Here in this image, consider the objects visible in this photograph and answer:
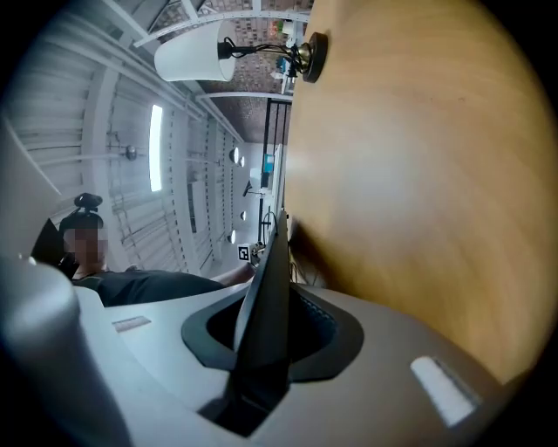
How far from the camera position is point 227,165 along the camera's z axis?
3.96 metres

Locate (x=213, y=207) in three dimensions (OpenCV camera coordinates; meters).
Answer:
(-2.162, -0.355, 4.131)

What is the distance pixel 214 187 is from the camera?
3960 millimetres

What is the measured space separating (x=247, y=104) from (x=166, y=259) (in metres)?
4.22

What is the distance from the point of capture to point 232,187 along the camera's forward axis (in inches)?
165.37

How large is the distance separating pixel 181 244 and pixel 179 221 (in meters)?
0.64

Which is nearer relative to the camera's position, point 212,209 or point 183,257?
point 183,257

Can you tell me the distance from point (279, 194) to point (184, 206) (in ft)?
8.67

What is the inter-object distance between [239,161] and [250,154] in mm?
423

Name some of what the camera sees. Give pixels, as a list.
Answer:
- keyboard (266, 298)

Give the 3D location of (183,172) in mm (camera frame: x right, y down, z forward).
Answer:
(-2146, -1036, 2532)

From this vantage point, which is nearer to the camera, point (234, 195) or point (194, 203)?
point (194, 203)

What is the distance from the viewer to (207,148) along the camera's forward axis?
3.55m

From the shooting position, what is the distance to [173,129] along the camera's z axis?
2005mm

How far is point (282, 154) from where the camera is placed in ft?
3.62

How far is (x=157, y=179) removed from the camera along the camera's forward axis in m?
1.87

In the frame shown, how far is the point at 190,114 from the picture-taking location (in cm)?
228.3
